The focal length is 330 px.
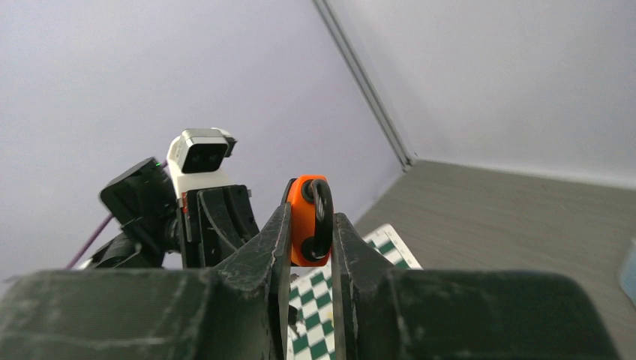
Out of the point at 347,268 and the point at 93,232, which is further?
the point at 93,232

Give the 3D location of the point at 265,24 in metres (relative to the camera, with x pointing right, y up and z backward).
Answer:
(-0.131, 0.379, -0.781)

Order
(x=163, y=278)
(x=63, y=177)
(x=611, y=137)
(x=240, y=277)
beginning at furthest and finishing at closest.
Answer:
(x=63, y=177) → (x=611, y=137) → (x=240, y=277) → (x=163, y=278)

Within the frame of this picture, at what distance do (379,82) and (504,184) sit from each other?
41.8 centimetres

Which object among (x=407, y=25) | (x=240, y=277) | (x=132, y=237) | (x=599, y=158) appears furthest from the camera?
(x=407, y=25)

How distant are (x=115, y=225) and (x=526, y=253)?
802 millimetres

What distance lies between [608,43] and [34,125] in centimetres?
96.2

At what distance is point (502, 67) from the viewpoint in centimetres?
60.6

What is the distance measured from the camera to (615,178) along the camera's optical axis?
0.577m

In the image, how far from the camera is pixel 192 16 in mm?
701

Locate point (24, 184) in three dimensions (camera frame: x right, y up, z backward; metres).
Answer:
(-0.552, -0.007, -0.600)

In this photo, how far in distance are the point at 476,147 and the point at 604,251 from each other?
35.3cm

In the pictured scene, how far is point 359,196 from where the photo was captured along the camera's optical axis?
99.2 cm

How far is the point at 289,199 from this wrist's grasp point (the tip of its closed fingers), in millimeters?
16

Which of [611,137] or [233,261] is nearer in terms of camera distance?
[233,261]

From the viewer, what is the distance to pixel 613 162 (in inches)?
22.26

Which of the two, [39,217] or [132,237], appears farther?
[39,217]

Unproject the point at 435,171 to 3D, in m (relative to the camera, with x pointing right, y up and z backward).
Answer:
(0.317, 0.027, -0.890)

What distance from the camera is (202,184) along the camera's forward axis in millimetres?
328

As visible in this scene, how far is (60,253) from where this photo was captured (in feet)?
2.104

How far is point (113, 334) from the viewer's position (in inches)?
1.19

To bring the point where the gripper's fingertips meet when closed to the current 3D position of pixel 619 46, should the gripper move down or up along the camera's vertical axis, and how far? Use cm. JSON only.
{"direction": "up", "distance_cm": 20.8}

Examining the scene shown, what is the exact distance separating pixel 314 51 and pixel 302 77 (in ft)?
0.258

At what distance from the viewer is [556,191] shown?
626mm

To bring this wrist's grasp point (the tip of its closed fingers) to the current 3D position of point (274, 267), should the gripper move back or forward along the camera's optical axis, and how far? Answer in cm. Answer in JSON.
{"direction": "back", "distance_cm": 6.1}

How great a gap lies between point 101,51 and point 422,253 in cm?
76.8

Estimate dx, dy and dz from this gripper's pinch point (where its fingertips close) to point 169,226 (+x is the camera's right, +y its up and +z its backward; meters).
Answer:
(-0.169, -0.035, -0.219)
